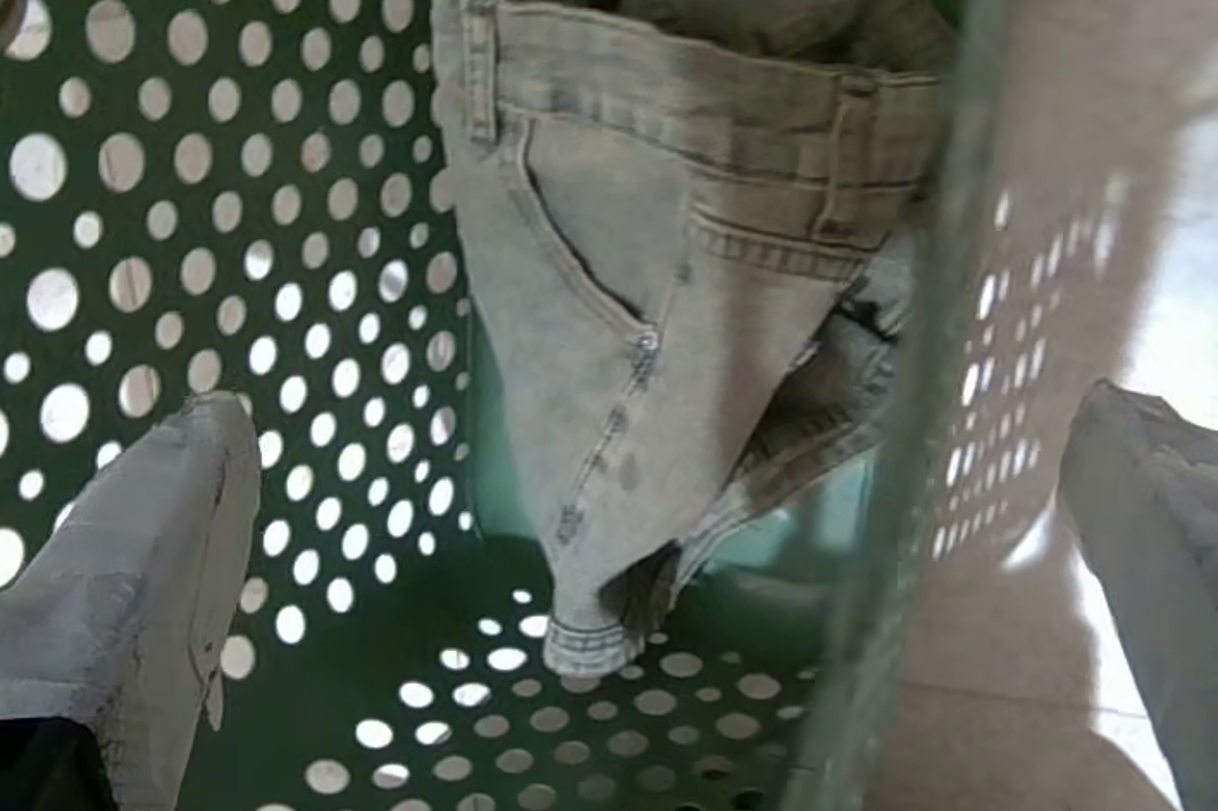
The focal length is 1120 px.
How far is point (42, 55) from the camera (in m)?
0.319
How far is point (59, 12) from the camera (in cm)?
32.1
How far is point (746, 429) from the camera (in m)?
0.404
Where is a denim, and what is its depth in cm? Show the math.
Position in the image: (662, 410)
Edge pixels: (475, 301), (910, 217)
Size in pixels = sqrt((910 - 475)^2 + (301 - 217)^2) = 443 px
Physical size: about 17.6 cm
Distance from the camera = focal length * physical size / size in pixels = 1120 * 17.6 / 443 = 44.5 cm
